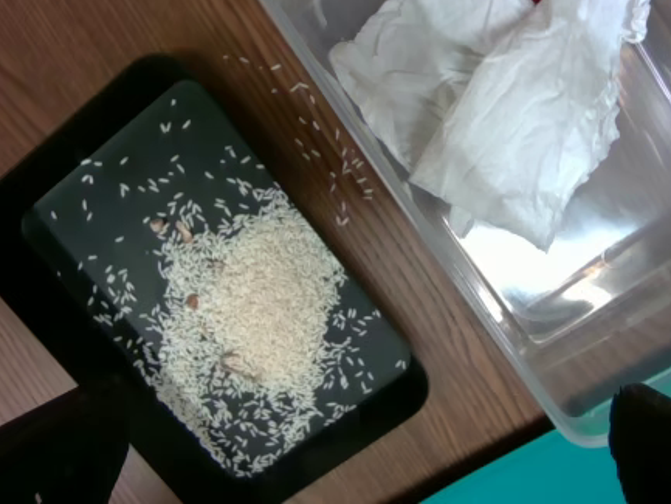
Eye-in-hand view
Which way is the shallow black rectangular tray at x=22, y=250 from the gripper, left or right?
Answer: left
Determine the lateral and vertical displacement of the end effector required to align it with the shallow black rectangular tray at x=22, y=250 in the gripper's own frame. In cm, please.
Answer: left: 24.1 centimetres / down: 9.4 centimetres
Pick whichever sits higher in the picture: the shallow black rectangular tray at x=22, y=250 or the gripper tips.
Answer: the shallow black rectangular tray at x=22, y=250
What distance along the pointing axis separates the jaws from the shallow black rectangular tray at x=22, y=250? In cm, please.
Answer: about 22.9 centimetres
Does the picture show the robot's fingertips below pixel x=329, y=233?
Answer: yes
